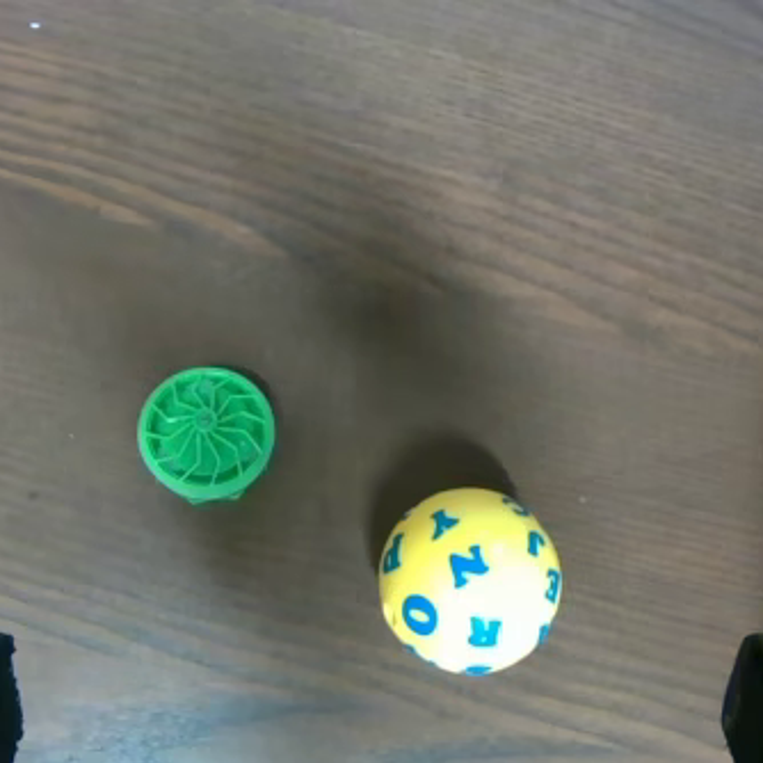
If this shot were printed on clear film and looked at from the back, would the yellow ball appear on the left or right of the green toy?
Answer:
left
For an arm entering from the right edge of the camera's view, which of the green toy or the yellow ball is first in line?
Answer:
the yellow ball
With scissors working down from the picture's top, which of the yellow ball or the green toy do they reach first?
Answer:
the green toy
